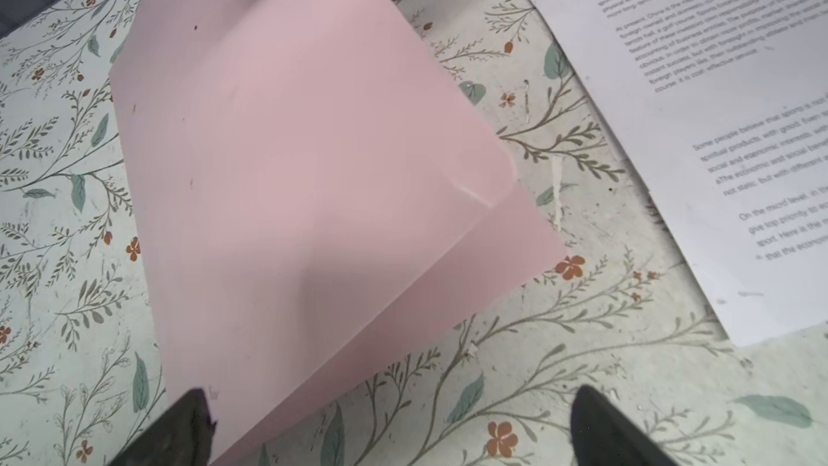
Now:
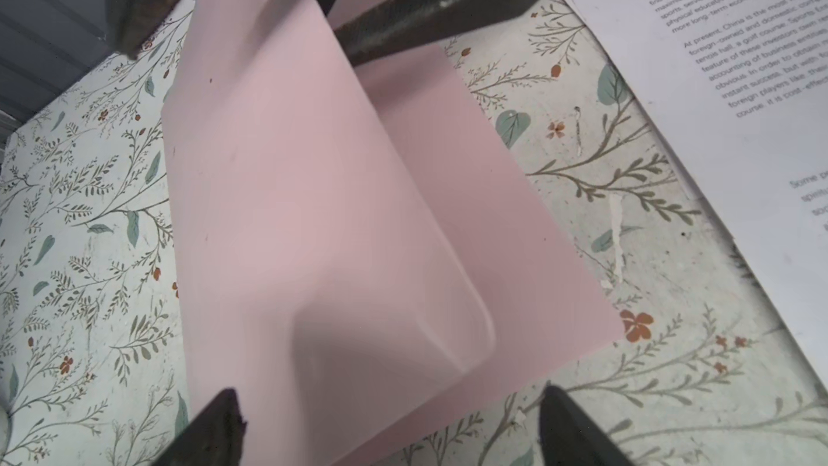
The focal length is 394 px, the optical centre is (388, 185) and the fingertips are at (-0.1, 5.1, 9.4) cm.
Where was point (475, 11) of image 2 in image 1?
out of view
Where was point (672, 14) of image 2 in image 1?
[607, 2]
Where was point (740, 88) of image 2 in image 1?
[658, 68]
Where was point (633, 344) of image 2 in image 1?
[568, 282]
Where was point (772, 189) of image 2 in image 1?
[679, 151]
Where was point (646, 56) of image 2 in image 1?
[586, 37]
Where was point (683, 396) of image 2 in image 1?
[607, 322]
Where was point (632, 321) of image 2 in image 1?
[568, 262]
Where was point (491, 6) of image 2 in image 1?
out of view
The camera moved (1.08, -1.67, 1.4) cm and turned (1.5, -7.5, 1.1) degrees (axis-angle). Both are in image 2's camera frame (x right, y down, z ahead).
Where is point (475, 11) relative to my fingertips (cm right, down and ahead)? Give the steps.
Match in image 1: out of view, so can't triangulate
Estimated depth ≈ 9.4 cm
Right of the camera ≈ 2.1 cm
Down from the camera ≈ -3.9 cm
From the fingertips = (right, down, depth) - fingertips = (2.1, -3.9, 9.4) - (-0.1, 5.1, 9.4) = (2.2, -9.0, 0.0) cm
Would closing now pinch that exact spot? no
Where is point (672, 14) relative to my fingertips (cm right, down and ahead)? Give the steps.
Match in image 1: (607, 2)
Lens distortion: small, but non-square pixels can throw off triangulation
Estimated depth ≈ 21.9 cm
Right of the camera ≈ 15.8 cm
Down from the camera ≈ -8.9 cm
From the fingertips = (right, down, depth) - fingertips = (15.8, -8.9, 21.9) - (-0.1, 5.1, 9.4) = (15.9, -14.0, 12.5) cm
Would closing now pinch that exact spot? no
